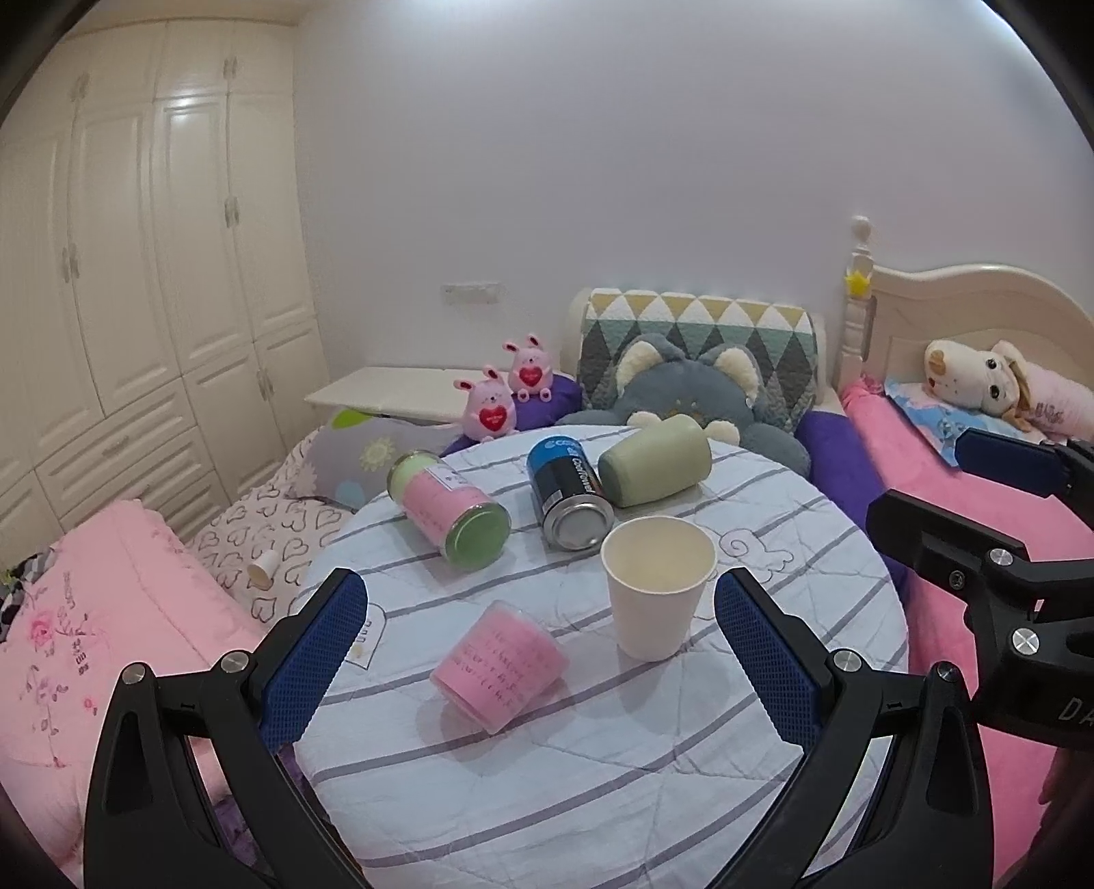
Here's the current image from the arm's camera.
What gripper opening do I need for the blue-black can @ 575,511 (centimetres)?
6.1 centimetres
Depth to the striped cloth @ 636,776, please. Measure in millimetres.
188 millimetres
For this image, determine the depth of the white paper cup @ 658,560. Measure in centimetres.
27.8 centimetres
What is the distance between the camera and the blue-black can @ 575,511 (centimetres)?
35.1 centimetres
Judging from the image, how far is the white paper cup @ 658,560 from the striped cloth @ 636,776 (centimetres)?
14.9 centimetres
